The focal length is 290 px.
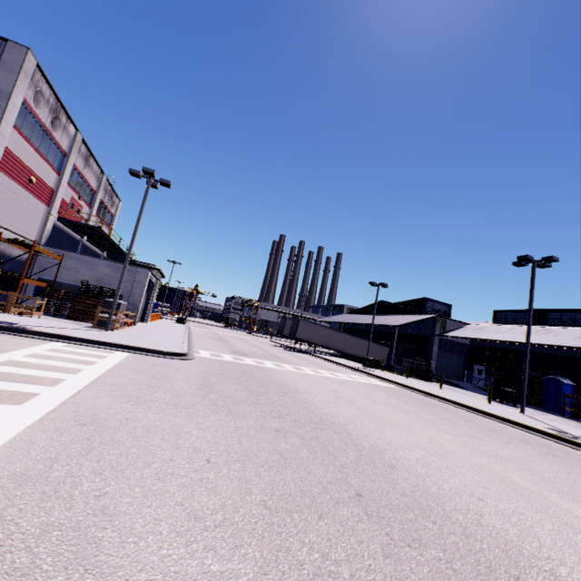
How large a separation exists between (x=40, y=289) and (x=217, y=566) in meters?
27.8

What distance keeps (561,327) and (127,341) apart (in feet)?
132

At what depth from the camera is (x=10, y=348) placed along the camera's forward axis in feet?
31.2

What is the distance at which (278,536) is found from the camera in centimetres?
329

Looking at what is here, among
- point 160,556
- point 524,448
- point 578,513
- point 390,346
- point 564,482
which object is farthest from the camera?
point 390,346

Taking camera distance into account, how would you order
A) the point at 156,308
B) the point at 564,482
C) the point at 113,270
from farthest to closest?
the point at 156,308 → the point at 113,270 → the point at 564,482

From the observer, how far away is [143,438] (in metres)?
5.05

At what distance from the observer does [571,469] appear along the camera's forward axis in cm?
850

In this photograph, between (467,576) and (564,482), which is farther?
(564,482)

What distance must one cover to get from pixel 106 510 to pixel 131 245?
17.3m

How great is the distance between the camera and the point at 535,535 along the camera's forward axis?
14.6 ft

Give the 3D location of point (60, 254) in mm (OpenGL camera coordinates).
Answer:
(-18480, 2880, -23328)

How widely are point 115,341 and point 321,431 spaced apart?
1106 cm

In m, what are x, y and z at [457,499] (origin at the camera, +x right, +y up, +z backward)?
(2.93, -3.68, -5.11)

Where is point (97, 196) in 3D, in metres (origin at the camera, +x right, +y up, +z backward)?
(-20.85, 10.15, -31.39)

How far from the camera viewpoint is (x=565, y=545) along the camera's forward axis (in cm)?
434

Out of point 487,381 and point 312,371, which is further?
point 487,381

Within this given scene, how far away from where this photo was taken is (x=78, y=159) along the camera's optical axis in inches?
1016

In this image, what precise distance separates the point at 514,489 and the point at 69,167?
107 feet

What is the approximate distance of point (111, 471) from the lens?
3889 mm

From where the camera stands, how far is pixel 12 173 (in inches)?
714

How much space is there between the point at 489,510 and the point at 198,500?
4.86m

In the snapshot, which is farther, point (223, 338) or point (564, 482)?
point (223, 338)
